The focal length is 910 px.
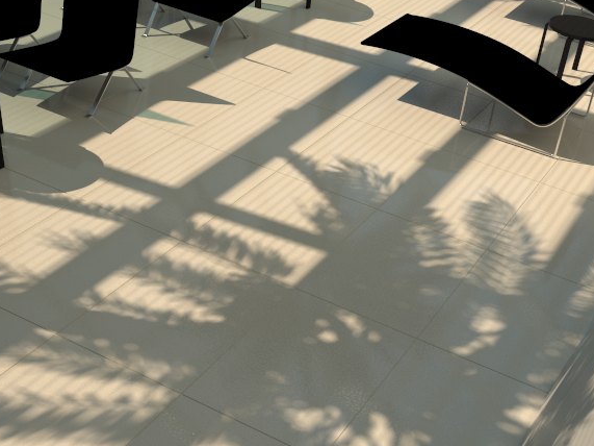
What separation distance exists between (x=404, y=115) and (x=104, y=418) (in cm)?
411

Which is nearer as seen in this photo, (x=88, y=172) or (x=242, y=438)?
(x=242, y=438)

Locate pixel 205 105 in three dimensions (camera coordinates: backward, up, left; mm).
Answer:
(-7429, 918, 721)

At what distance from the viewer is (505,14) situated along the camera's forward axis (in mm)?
9939

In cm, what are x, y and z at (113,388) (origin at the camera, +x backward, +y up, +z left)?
(-461, -84, 93)

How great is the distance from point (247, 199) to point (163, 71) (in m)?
2.12

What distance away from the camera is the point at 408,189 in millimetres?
6583

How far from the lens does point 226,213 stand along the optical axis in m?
6.11

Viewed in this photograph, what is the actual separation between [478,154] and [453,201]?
0.81 meters

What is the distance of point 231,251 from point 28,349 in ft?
4.73

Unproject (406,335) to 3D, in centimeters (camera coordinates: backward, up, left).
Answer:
(-516, -64, -63)

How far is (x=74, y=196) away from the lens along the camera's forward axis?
6135mm

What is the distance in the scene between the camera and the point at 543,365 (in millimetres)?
5024

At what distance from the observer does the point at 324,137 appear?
282 inches

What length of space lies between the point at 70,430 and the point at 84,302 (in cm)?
101

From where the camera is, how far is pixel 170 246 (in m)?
5.73

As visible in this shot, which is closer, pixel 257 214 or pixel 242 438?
pixel 242 438

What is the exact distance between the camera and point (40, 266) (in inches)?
214

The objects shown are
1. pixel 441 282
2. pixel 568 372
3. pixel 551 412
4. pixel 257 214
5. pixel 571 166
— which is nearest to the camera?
pixel 551 412

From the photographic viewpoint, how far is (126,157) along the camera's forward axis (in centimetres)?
662

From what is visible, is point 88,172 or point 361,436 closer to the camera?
point 361,436

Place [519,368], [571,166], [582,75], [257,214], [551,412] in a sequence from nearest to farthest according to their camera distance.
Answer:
[551,412] < [519,368] < [257,214] < [571,166] < [582,75]

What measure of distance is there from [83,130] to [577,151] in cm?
386
